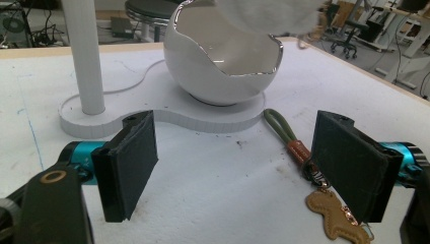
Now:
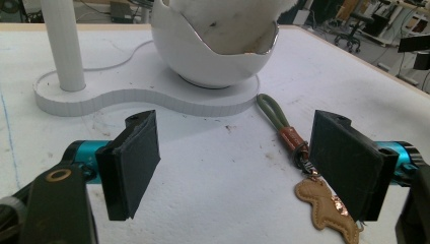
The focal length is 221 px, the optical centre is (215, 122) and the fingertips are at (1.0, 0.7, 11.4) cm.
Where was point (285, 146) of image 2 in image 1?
[294, 159]
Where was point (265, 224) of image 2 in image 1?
[281, 235]
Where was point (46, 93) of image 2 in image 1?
[70, 117]
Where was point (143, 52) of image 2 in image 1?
[155, 72]
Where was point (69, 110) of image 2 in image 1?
[92, 133]
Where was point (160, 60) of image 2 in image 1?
[172, 80]
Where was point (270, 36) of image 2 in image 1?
[275, 55]
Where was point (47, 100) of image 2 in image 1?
[72, 124]
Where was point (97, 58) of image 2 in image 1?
[112, 80]
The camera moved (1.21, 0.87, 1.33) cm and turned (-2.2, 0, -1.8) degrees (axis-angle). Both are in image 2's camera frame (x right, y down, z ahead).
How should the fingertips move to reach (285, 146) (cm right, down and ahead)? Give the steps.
Match in image 1: (294, 159)
Lens distortion: small
Without the rotation = (294, 159) rotated by (2.2, 0, 1.8) degrees = (292, 153)
Parallax in x = 292 - 285 = 7 px, too small to triangulate
Estimated depth ≈ 23.3 cm
Right of the camera = (x - centre x) * depth / focal length = (285 - 215) * 23.3 / 221 = 7.4 cm
Down from the camera = (y - centre y) * depth / focal length = (146 - 122) * 23.3 / 221 = 2.5 cm
Offset = (right, down, depth) - fingertips = (7.4, 2.5, 23.3) - (1.0, 0.7, 11.4) = (6.4, 1.8, 11.9) cm
Would the fingertips close on that exact spot? no
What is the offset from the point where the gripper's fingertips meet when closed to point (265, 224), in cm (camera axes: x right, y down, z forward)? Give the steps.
Match in image 1: (281, 235)
Lens distortion: small
Without the rotation = (281, 235) rotated by (2.2, 0, 1.8) degrees = (276, 226)
Parallax in x = 276 - 265 = 11 px
Pixels from centre = 276 - 215 = 61 px
Depth = (focal length * move right - pixels from centre * move ahead) / parallax = (221 * 1.21 - 61 * 1.33) / 11 = (267.41 - 81.13) / 11 = 186.28 / 11 = 16.9 cm
Right of the camera = (x - centre x) * depth / focal length = (265 - 215) * 16.9 / 221 = 3.8 cm
Down from the camera = (y - centre y) * depth / focal length = (224 - 122) * 16.9 / 221 = 7.8 cm
Offset = (right, down, depth) - fingertips = (3.8, 7.8, 16.9) - (1.0, 0.7, 11.4) = (2.8, 7.1, 5.5) cm
Would the fingertips close on that exact spot? no
